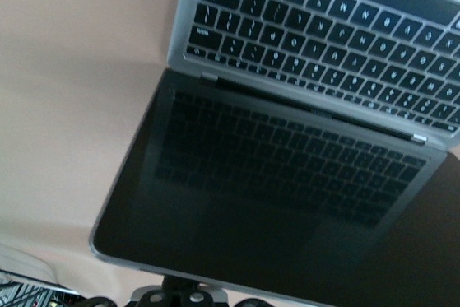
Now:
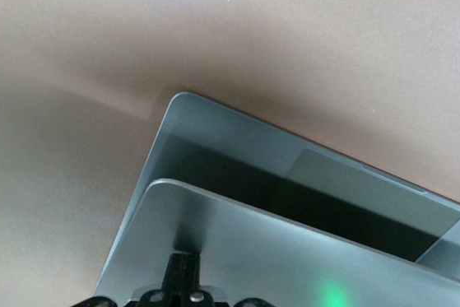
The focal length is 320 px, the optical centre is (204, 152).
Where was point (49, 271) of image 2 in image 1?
[129, 16]
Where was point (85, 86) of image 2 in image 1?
out of view
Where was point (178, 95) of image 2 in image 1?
out of view
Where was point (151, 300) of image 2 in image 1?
on the gripper
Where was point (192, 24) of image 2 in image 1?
out of view
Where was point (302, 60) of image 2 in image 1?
out of view
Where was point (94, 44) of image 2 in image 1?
out of view
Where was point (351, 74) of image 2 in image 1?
out of view
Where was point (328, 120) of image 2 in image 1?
out of view
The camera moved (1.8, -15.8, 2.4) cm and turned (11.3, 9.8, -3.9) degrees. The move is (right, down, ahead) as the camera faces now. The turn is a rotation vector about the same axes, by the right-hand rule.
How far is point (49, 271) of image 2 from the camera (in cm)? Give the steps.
In image 1: (129, 16)
Lens distortion: small
Corrected for the turn = (129, 16) rotated by (-11.3, -9.8, 3.9) degrees = (83, 74)
Shift in y = 74 − 271 = -197 px
Pixels from centre = 74 − 152 = -78 px
Depth = (focal length × move down − pixels from centre × move ahead) / shift = (320 × (-15.8) − (-78) × 2.4) / (-197) = (-5056 − (-187.2)) / (-197) = -4868.8 / (-197) = 24.7 cm
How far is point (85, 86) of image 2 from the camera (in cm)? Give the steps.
In image 1: out of view, so can't triangulate
Depth ≈ 17.6 cm
